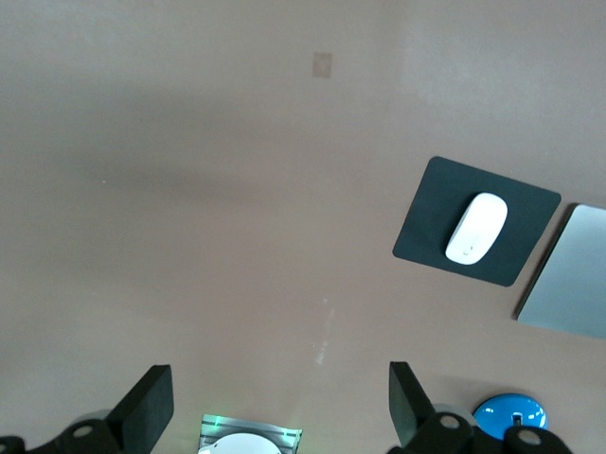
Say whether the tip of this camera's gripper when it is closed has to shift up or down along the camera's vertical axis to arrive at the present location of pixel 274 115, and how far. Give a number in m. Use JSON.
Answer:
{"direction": "up", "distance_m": 0.216}

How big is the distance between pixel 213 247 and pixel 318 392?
33.6 cm

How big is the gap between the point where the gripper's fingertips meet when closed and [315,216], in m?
0.389

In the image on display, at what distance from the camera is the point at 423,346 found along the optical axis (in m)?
0.632

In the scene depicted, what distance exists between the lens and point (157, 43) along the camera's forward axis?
1.498ft

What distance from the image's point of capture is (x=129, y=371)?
0.659m

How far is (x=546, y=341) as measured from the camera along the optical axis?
626mm

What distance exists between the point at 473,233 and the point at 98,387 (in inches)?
27.81

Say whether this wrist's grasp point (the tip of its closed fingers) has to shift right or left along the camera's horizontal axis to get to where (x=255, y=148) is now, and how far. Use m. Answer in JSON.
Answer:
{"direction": "left", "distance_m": 0.060}

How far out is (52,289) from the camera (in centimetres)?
59.5

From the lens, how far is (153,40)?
45.5 centimetres

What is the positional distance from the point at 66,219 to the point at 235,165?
27.4 centimetres

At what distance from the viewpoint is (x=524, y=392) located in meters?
0.670

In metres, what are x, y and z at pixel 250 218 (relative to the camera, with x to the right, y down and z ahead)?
(-0.082, -0.019, 0.545)

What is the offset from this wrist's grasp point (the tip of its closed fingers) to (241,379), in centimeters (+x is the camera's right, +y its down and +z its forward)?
(-10.6, 20.8, 50.0)

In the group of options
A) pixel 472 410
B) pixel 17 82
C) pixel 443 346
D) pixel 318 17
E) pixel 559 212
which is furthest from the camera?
pixel 472 410

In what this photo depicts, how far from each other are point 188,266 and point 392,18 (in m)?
0.448

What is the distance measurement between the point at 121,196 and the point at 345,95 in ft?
1.146

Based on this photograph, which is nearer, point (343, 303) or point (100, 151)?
point (100, 151)

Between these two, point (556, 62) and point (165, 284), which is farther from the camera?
point (165, 284)

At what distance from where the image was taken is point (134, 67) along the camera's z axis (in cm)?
46.7

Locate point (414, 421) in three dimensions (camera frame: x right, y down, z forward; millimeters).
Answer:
(34, 59, 114)

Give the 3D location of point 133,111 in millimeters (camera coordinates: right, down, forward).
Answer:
(-230, -161, 488)

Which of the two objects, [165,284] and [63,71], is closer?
[63,71]

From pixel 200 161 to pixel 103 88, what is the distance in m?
0.152

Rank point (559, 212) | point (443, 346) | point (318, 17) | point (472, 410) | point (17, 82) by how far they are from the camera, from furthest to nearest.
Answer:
1. point (472, 410)
2. point (443, 346)
3. point (559, 212)
4. point (17, 82)
5. point (318, 17)

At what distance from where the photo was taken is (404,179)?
521 millimetres
